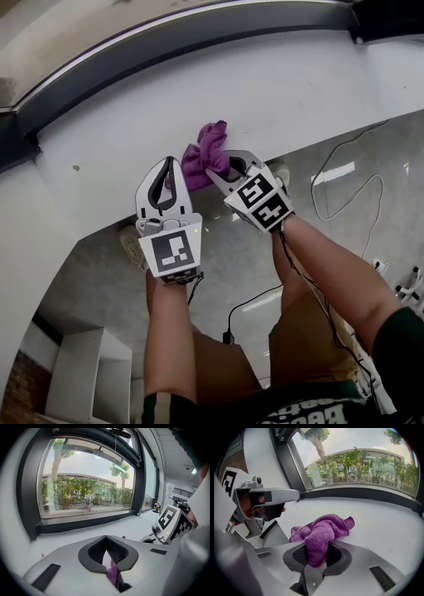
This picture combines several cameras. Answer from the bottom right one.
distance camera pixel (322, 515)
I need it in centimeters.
Around 19.8 cm.
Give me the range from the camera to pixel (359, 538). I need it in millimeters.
Around 92 mm.
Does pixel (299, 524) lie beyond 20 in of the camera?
No.
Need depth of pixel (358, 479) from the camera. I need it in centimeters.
Around 20.2 cm.
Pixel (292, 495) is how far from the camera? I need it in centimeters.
Around 9.5 cm.
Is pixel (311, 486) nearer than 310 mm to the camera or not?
No.
